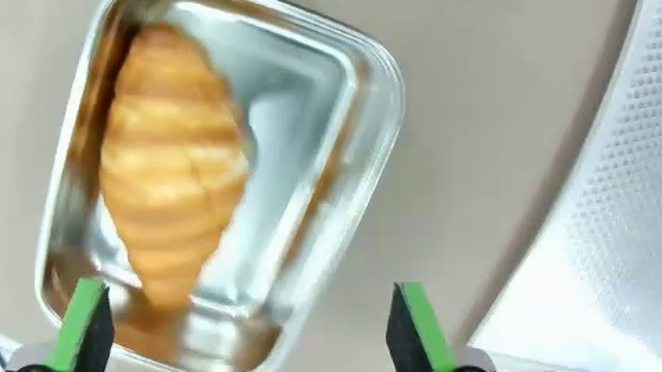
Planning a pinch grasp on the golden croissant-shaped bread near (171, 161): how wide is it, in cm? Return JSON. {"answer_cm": 6.8}
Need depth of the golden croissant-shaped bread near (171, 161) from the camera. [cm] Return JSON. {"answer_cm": 21.6}
